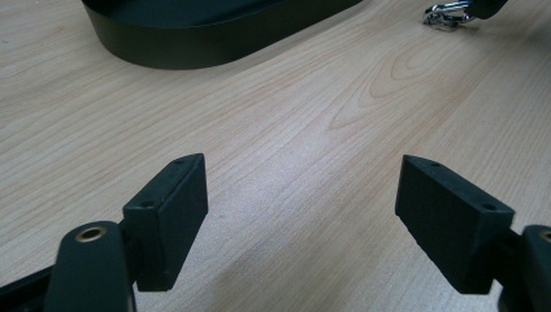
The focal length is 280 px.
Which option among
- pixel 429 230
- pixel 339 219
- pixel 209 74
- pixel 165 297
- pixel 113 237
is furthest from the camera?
pixel 209 74

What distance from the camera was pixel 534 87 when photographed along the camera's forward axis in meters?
0.209

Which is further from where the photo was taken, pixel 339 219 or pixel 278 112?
pixel 278 112

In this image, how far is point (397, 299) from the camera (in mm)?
113

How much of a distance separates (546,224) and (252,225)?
144 mm

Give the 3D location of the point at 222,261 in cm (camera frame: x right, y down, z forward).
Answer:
(-2.2, 4.5, 12.0)

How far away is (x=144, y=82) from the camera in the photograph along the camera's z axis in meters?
0.191

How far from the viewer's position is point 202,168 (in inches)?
3.62

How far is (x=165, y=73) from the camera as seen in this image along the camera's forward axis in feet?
0.654

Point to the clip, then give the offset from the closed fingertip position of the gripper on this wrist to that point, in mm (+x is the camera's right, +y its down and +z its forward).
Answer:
[446, 14], offset (150, -138, 147)

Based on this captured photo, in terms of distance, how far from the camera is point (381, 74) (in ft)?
0.690

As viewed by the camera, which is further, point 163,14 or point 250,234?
point 163,14

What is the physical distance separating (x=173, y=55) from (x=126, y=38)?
32mm

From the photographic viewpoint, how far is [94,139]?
15.8cm

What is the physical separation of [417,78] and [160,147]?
0.612 ft

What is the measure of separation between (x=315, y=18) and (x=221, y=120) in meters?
0.145

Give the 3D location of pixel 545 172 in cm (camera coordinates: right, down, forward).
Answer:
(15.4, 0.9, 15.9)

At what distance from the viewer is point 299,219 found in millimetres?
134
